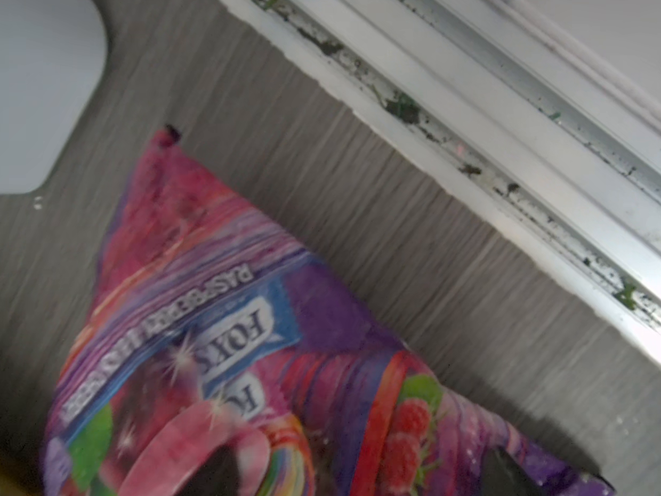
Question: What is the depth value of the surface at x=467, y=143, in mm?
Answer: 106mm

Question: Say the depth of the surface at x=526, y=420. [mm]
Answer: 102mm

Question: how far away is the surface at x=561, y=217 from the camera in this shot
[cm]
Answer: 10.0cm

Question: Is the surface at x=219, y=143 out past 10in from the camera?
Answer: No

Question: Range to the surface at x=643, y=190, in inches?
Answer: 3.7in

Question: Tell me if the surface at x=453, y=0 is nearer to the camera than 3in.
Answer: No

